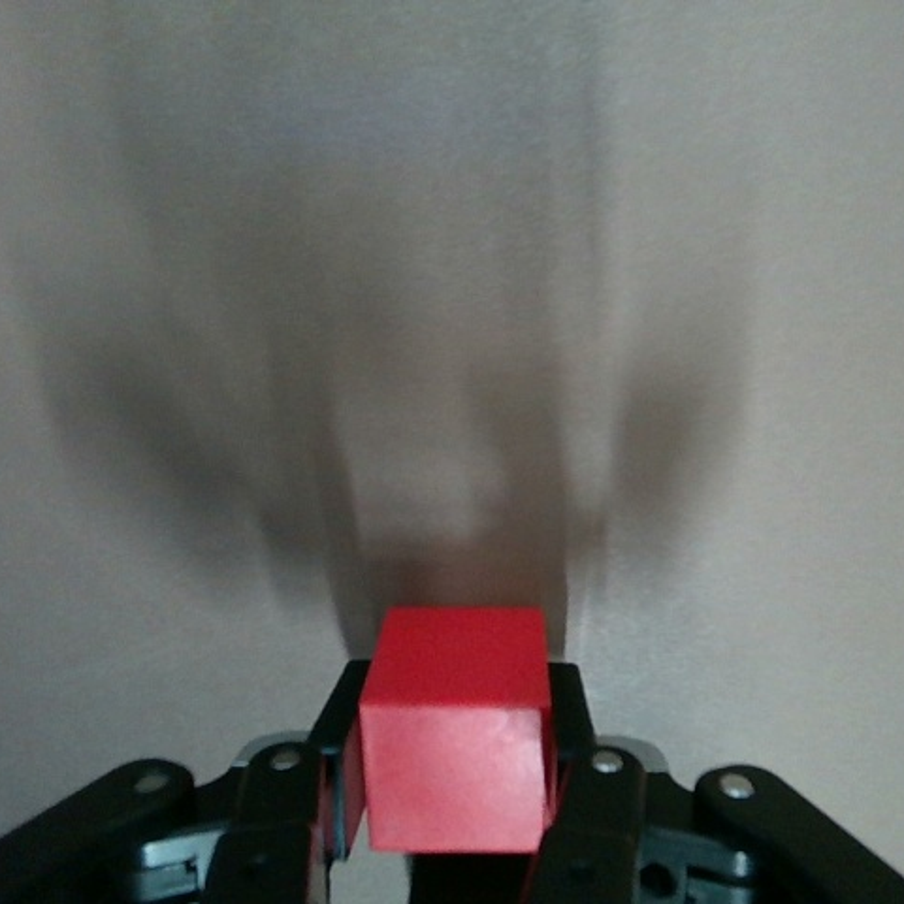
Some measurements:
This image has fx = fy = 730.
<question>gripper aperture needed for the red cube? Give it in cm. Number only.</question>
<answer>3.5</answer>
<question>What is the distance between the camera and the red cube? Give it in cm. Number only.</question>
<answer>13.4</answer>
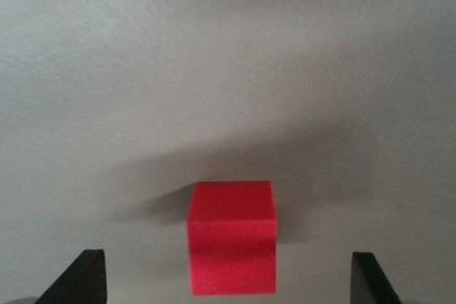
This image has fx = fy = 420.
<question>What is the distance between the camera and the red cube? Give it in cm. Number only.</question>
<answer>15.7</answer>
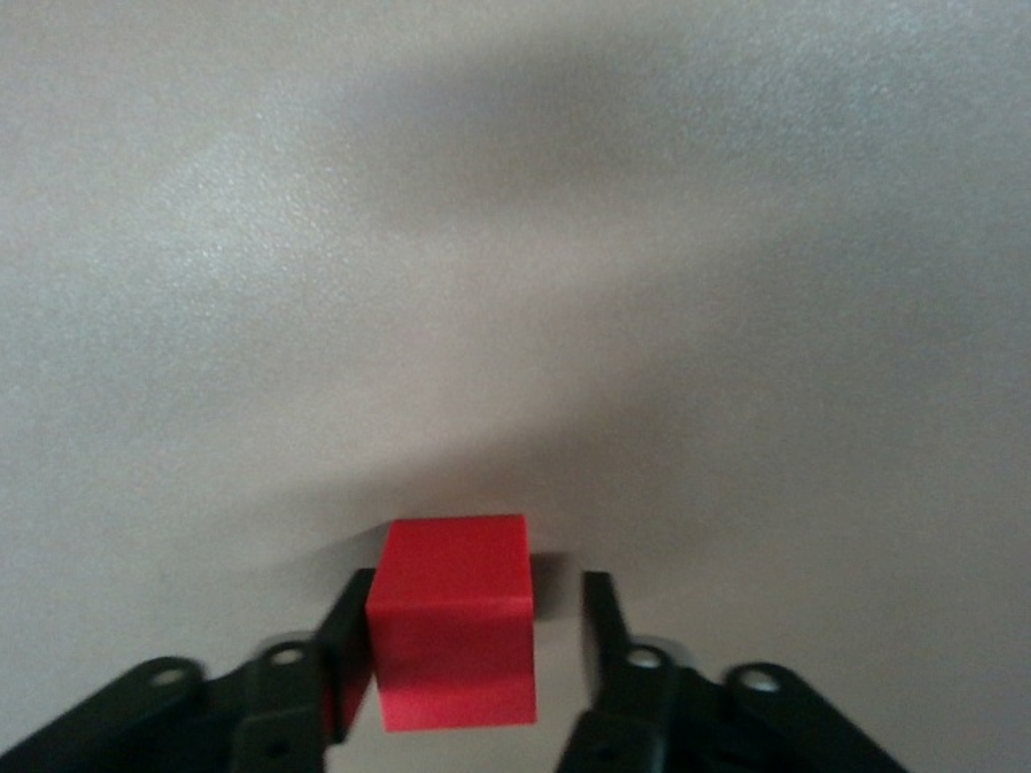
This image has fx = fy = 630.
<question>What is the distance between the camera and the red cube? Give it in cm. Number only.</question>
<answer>12.7</answer>
